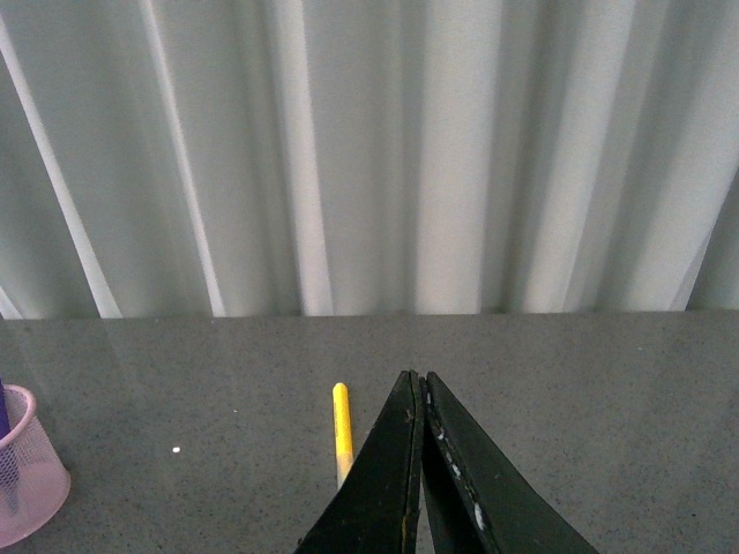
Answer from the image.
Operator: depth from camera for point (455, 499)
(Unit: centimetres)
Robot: 6.9
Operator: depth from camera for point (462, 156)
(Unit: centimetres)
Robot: 53.1
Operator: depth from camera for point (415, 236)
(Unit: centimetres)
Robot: 62.1
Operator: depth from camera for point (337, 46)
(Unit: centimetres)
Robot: 48.2
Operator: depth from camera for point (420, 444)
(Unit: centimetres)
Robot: 7.9
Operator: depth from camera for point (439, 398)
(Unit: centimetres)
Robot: 8.7
